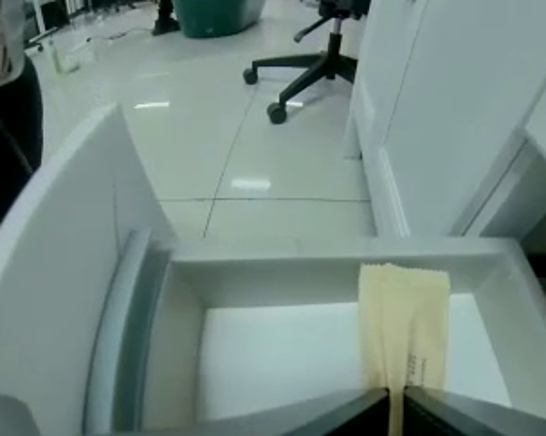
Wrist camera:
Q: Find the open drawer. Give the pixel, then the depth in mm.
A: (325, 262), 154 mm
Q: Can the camera see the thin beige paper packet right now?
A: yes
